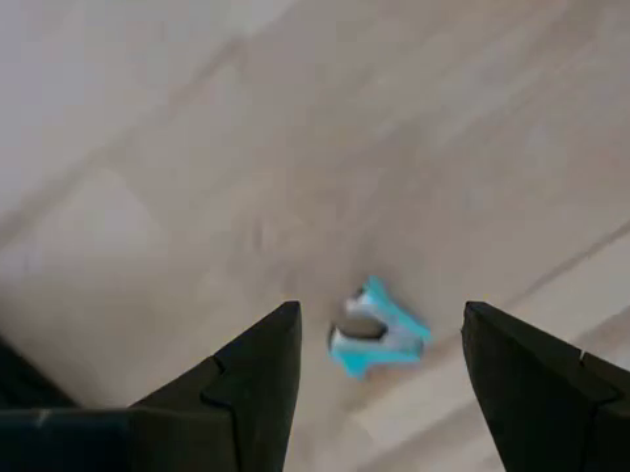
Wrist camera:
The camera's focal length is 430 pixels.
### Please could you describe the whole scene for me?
A blurry view from a gripper camera shows a pale, wood-look surface with diagonal seams. A small turquoise, V-shaped object with metallic parts, which looks like a staple remover, lies near the bottom centre. Two black gripper fingers reach in from the lower left and lower right.

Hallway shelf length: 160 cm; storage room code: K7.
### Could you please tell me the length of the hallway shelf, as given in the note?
160 cm

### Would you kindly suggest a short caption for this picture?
Gripper above a turquoise staple remover

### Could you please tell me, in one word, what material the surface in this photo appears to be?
Wood

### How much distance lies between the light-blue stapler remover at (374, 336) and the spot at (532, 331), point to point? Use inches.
The distance of the light-blue stapler remover at (374, 336) from the spot at (532, 331) is about 5.7 inches.

